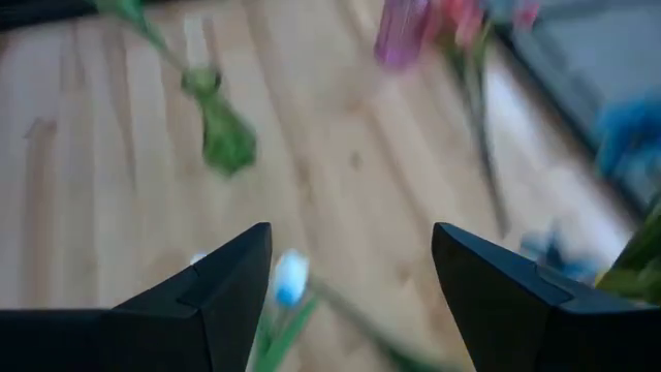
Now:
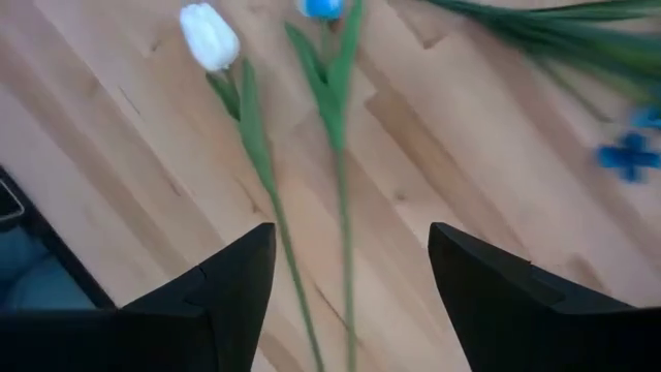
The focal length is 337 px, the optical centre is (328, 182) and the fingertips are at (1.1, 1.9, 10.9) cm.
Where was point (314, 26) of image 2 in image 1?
[277, 308]
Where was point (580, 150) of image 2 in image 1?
out of view
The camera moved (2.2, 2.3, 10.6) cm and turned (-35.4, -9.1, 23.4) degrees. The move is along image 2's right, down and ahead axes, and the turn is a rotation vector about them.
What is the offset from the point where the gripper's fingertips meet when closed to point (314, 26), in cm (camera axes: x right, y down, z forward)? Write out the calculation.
In image 1: (277, 308)
Lens distortion: small
Without the rotation = (277, 308) rotated by (35.4, 9.1, -23.4) degrees = (342, 96)
Shift in y = 96 - 26 = 70 px
Pixels from centre = 96 - 182 = -86 px
Depth = (focal length · move down - pixels from centre · move ahead) / shift = (337 · 2.3 - (-86) · 10.6) / 70 = (775.1 - (-911.6)) / 70 = 1686.7 / 70 = 24.1 cm
Right of the camera = (x - centre x) · depth / focal length = (314 - 328) · 24.1 / 337 = -1.0 cm
Down from the camera = (y - centre y) · depth / focal length = (26 - 182) · 24.1 / 337 = -11.2 cm
From the fingertips = (right, down, depth) - fingertips = (-1.0, -11.2, 24.1) - (1.1, 1.9, 10.9) = (-2.1, -13.1, 13.2) cm
If I closed now, would that point be between the fingertips? no
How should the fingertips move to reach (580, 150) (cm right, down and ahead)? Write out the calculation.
In image 1: out of view, so can't triangulate
Depth ≈ 22.8 cm
Right of the camera ≈ 17.4 cm
Down from the camera ≈ -2.2 cm
From the fingertips = (right, down, depth) - fingertips = (17.4, -2.2, 22.8) - (1.1, 1.9, 10.9) = (16.3, -4.1, 11.9) cm
If I closed now, would that point be between the fingertips? no
